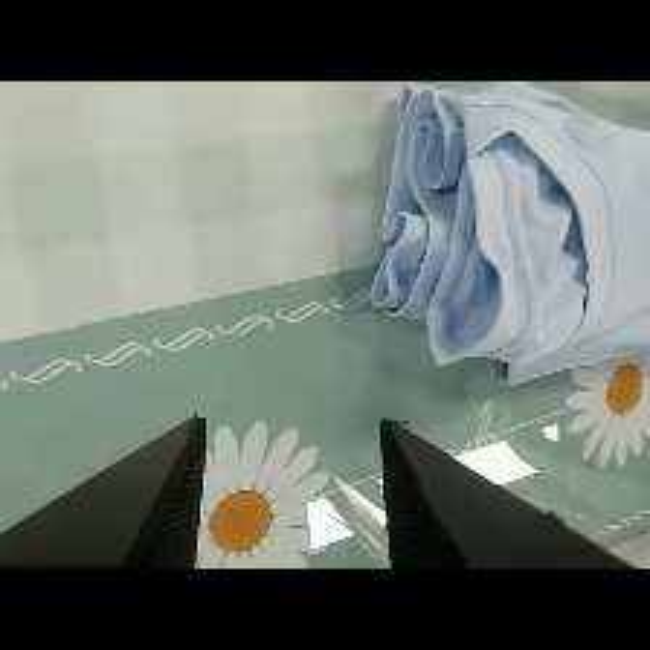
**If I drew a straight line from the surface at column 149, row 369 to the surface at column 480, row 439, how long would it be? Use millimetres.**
230 mm

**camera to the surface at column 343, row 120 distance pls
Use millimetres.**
376 mm

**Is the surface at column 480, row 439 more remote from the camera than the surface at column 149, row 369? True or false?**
True

